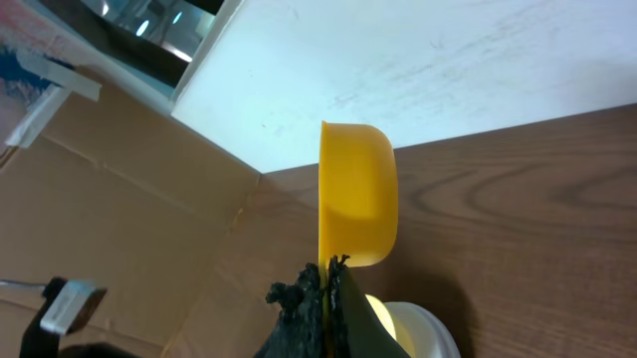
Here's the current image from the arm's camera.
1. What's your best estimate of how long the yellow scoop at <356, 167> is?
roughly 0.053 metres
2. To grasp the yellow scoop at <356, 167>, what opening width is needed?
roughly 0.028 metres
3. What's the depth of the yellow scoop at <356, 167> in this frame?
roughly 0.111 metres
